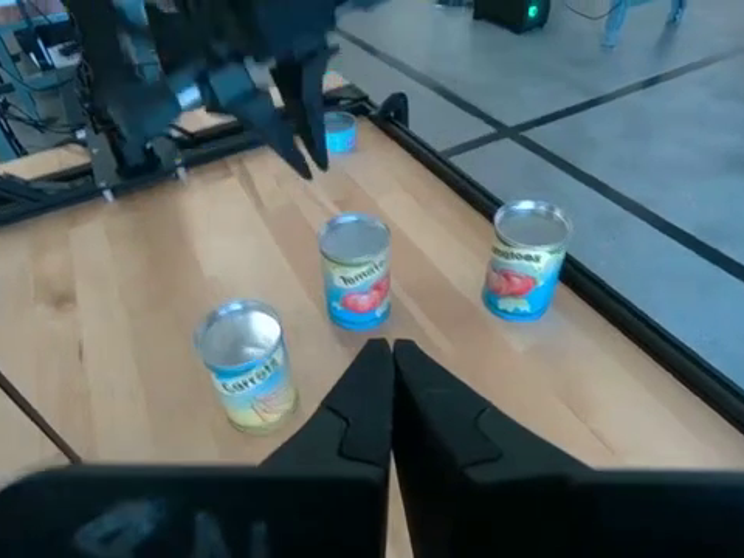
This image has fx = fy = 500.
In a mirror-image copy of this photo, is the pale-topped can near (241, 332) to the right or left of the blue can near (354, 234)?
right
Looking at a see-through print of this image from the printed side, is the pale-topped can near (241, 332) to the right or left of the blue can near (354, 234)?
left
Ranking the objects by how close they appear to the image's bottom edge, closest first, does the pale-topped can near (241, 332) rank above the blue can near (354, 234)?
yes
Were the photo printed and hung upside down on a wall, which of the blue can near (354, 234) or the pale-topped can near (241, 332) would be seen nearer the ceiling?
the pale-topped can
